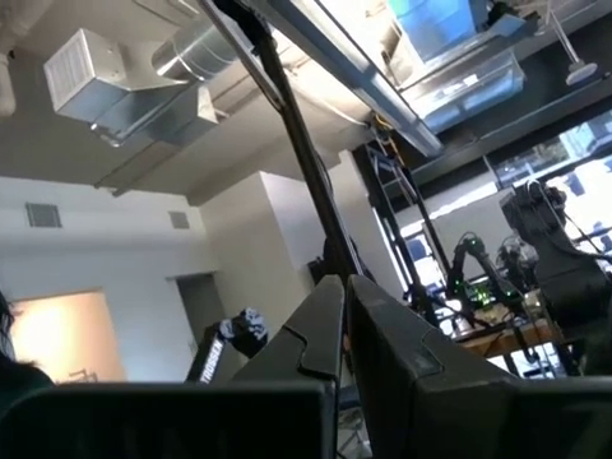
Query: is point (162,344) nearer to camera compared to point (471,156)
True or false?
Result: True
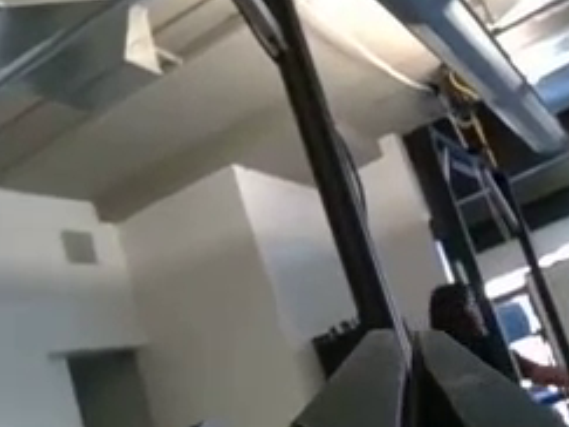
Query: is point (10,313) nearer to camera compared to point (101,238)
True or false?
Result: True
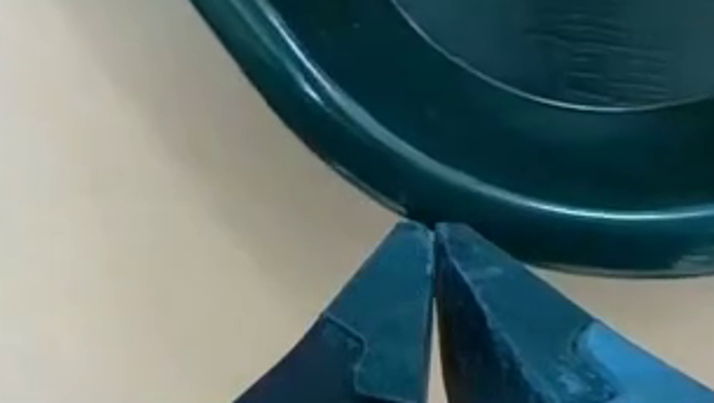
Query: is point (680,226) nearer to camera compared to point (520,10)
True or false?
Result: True
